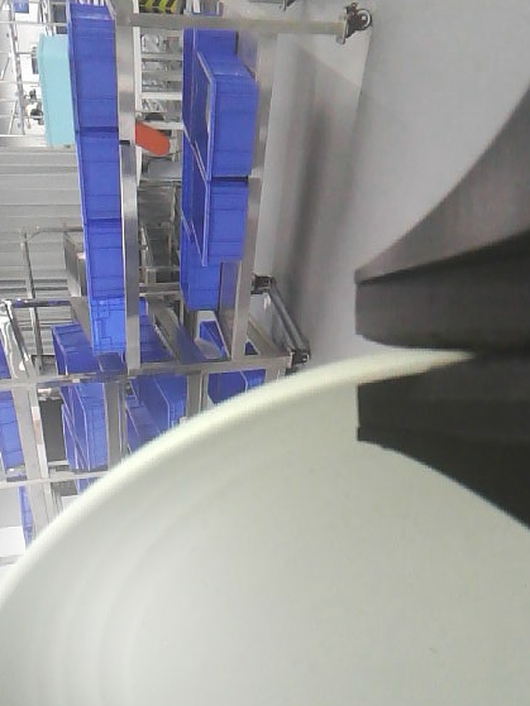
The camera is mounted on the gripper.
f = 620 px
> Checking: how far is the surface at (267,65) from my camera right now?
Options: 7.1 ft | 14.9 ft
7.1 ft
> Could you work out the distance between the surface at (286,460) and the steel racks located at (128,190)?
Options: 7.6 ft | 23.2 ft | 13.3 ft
7.6 ft
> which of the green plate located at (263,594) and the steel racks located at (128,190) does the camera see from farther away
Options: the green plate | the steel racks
the steel racks
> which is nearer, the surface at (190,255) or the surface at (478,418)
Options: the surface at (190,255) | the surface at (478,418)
the surface at (478,418)
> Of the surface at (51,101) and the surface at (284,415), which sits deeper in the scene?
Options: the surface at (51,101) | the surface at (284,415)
the surface at (51,101)
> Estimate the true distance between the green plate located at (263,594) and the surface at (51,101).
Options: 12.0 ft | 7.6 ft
7.6 ft
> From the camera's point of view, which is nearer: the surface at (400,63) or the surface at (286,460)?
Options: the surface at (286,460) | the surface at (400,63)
the surface at (286,460)
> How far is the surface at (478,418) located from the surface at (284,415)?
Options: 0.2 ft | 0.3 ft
0.2 ft
